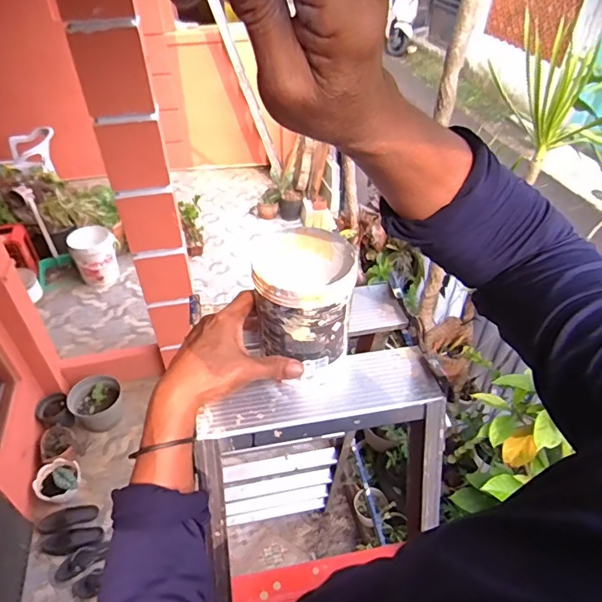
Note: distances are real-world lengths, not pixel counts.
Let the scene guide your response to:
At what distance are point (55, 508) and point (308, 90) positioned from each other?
2.583 meters

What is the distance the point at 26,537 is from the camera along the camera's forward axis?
2.130m

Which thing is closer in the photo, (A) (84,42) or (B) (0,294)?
(A) (84,42)

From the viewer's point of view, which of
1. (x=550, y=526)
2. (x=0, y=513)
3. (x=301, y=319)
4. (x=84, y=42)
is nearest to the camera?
(x=550, y=526)

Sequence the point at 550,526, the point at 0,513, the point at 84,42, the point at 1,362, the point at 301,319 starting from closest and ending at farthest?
the point at 550,526
the point at 301,319
the point at 84,42
the point at 0,513
the point at 1,362

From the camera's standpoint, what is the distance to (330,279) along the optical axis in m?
0.538

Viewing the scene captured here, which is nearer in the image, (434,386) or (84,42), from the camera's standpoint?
(434,386)

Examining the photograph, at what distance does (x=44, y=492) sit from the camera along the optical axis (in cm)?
228.5

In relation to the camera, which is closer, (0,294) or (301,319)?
(301,319)

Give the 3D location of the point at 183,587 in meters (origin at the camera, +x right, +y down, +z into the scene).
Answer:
(-0.094, 0.230, 0.381)

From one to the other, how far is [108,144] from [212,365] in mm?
1775

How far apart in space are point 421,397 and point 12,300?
7.594 ft

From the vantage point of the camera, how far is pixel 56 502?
2270mm

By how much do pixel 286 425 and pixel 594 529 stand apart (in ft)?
1.038

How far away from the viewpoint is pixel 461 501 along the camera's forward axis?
3.795ft

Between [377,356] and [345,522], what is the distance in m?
1.947

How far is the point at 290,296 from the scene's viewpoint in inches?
17.36

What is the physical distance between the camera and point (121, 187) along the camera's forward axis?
6.766 feet

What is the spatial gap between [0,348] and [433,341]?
199.3cm

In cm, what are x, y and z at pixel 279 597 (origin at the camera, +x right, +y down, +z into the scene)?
(-2.8, 38.9, 62.2)

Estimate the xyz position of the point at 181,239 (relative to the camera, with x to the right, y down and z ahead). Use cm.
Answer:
(-58.4, -29.9, 231.5)

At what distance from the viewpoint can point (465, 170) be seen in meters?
0.340

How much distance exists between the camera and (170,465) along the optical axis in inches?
16.61
